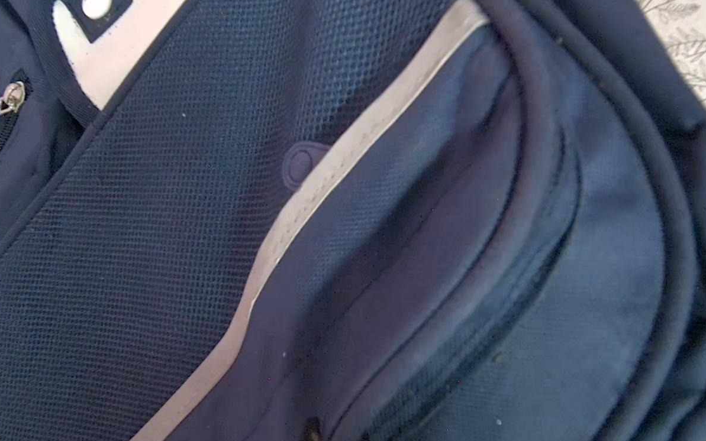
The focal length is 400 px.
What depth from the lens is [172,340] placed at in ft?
0.48

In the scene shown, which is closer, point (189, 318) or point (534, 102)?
point (534, 102)

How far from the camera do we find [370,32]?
0.11 metres

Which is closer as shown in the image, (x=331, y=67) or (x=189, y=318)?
(x=331, y=67)

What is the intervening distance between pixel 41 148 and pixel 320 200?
0.464 ft

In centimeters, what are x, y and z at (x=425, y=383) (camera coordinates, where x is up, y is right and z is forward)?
(-3.3, 1.6, 8.8)

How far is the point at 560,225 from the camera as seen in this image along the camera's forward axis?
0.08 m

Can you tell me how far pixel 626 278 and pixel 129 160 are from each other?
164mm

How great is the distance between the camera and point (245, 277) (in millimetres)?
138

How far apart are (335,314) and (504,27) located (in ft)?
0.25

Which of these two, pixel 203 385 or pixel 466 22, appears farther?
pixel 203 385

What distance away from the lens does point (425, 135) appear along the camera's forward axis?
0.10 m

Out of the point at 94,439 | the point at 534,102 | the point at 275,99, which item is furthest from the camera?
the point at 94,439

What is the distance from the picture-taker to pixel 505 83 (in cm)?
8.9

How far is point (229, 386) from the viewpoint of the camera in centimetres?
12.7

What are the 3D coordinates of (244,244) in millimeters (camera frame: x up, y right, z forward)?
(-8, -38, 136)

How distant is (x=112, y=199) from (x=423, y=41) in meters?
0.13

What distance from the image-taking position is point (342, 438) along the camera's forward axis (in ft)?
0.28

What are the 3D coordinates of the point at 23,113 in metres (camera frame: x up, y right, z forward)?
(0.046, -0.151, 0.174)

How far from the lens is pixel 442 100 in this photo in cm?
9.3

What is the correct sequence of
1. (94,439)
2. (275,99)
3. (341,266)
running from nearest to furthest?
(341,266) → (275,99) → (94,439)

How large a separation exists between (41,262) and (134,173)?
5.6 centimetres

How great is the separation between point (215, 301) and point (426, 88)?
99 millimetres
